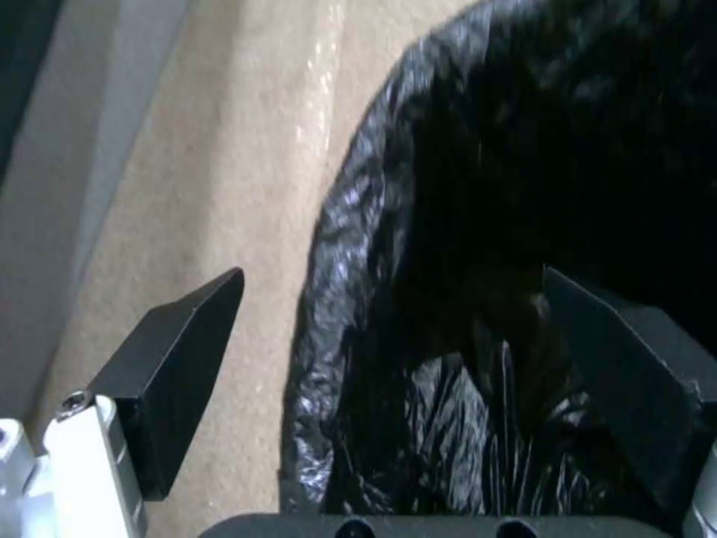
depth from camera for the spot at pixel (x=256, y=28)
A) 0.891 meters
B) 0.497 meters
=> B
How far from the camera would you say the spot at pixel (x=260, y=360) is?
A) 0.389 meters
B) 0.583 meters
C) 0.875 meters
D) 0.259 meters
=> A
how about the spot at pixel (x=25, y=337), is it farther than 0.21 meters from the camera
A) No
B) Yes
=> B
